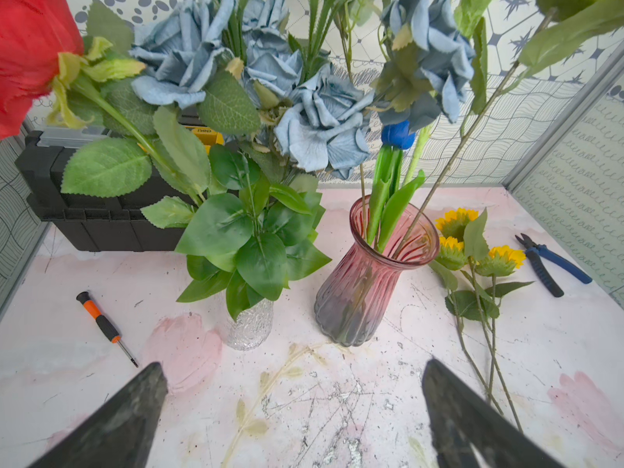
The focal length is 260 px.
| tool-frame planar TCP move to the blue bud located at column 396, row 133 (centimeters; use signs: + is right and down) | [10.0, -4.9] |
| the orange-handled screwdriver located at column 103, row 320 left-right relation to gripper | left |
| end effector approach distance the black plastic toolbox located at column 87, row 218 (centimeters) | 28.3 |
| left/right shift for the black plastic toolbox located at column 87, row 218 (centimeters; positive means right) | -29.9 |
